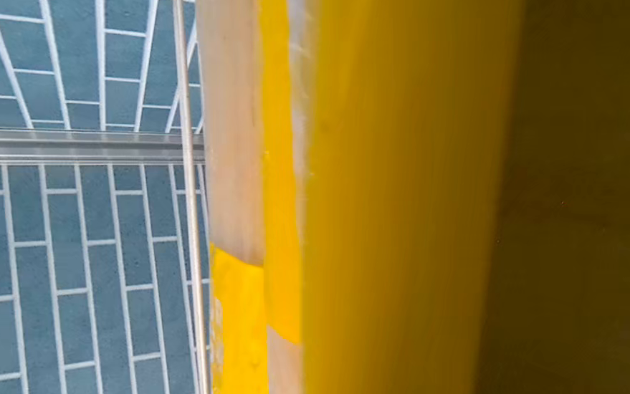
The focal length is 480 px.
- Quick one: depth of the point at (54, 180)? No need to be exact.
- 66 cm.
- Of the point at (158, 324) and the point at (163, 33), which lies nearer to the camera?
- The point at (163, 33).
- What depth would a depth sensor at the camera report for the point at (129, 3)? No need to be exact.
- 44 cm.
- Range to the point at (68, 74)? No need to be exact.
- 53 cm.
